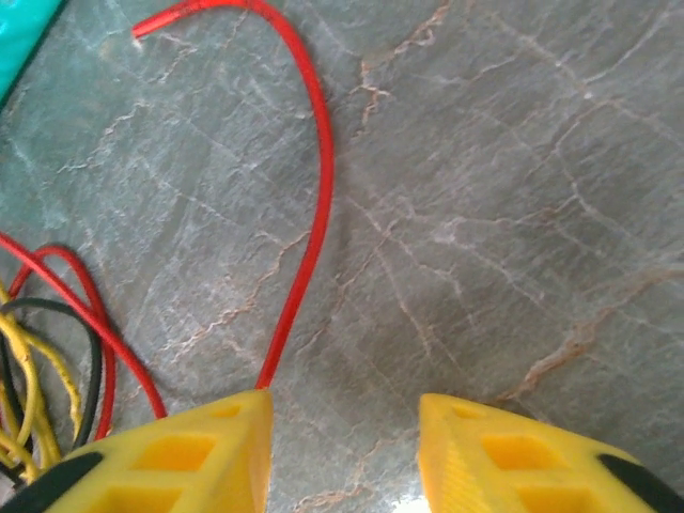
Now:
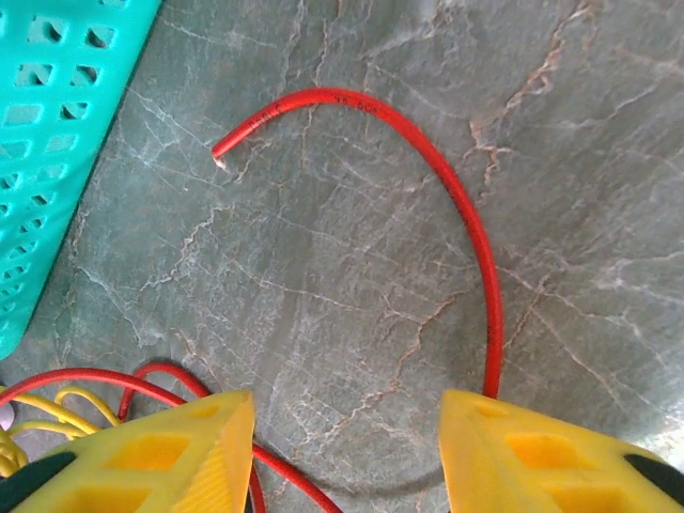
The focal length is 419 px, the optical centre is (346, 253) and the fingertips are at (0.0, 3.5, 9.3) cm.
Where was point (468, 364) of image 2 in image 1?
[314, 296]
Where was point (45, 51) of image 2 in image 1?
out of view
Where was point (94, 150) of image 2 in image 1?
[41, 20]
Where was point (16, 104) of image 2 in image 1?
out of view
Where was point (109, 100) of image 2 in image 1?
out of view
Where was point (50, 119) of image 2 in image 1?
out of view
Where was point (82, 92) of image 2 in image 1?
out of view
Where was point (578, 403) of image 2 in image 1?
[397, 350]
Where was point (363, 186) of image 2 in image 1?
[263, 105]
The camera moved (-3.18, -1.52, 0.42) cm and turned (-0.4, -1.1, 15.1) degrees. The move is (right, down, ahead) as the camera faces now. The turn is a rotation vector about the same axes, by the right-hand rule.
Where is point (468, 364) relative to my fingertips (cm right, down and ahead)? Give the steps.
Same point in image 1: (314, 296)
Lens distortion: small
Without the rotation = (314, 296) rotated by (0.4, 1.1, -15.1) degrees = (334, 299)
Parallax in x = 334 - 468 = -134 px
Pixels from centre = 334 - 346 = -12 px
Depth = (focal length * move right - pixels from centre * move ahead) / parallax = (419 * (-3.18) - (-12) * 0.42) / (-134) = (-1332.42 - (-5.04)) / (-134) = -1327.38 / (-134) = 9.9 cm
Right of the camera = (x - centre x) * depth / focal length = (468 - 346) * 9.9 / 419 = 2.9 cm
Down from the camera = (y - centre y) * depth / focal length = (364 - 253) * 9.9 / 419 = 2.6 cm
From the fingertips = (right, down, depth) - fingertips = (2.9, 2.6, 9.9) - (0.0, 3.5, 9.3) = (2.9, -0.9, 0.6) cm
Between the fingers? maybe
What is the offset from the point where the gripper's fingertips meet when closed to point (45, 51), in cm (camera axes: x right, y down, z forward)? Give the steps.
Same point in image 1: out of view, so can't triangulate
Estimated depth: about 8.8 cm
Right of the camera = (x - centre x) * depth / focal length = (45 - 346) * 8.8 / 419 = -6.3 cm
Down from the camera = (y - centre y) * depth / focal length = (51 - 253) * 8.8 / 419 = -4.2 cm
From the fingertips = (right, down, depth) - fingertips = (-6.3, -4.2, 8.8) - (0.0, 3.5, 9.3) = (-6.3, -7.7, -0.5) cm
Between the fingers? no
